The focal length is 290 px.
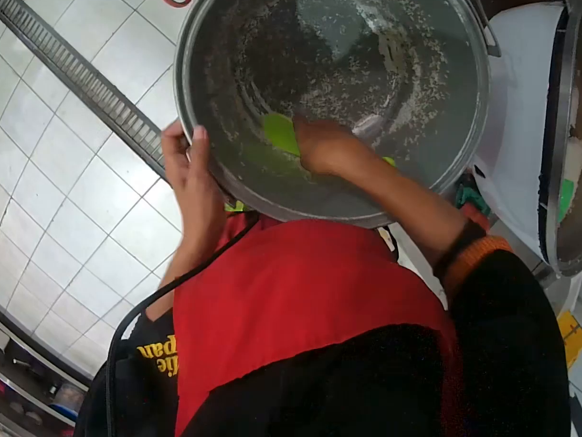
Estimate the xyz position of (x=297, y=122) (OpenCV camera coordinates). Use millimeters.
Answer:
(12, -129, 384)

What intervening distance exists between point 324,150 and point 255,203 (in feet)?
0.324

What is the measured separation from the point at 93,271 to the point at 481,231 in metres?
1.711

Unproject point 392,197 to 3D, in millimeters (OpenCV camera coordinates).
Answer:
(108, -21, 296)

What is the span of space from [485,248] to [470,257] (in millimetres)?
19

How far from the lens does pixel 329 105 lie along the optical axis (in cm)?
53.2

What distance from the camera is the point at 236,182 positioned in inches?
13.03

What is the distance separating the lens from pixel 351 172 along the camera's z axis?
0.307 meters

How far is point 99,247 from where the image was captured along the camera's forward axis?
4.211 feet

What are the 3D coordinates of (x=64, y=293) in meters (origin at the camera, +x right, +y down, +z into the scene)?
(-1.383, 0.480, 1.377)

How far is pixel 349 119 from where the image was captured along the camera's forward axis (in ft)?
1.795

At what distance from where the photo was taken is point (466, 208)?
651mm

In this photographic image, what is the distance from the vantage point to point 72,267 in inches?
52.07

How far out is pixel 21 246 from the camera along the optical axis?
119.7 cm

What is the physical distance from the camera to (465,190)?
2.089ft
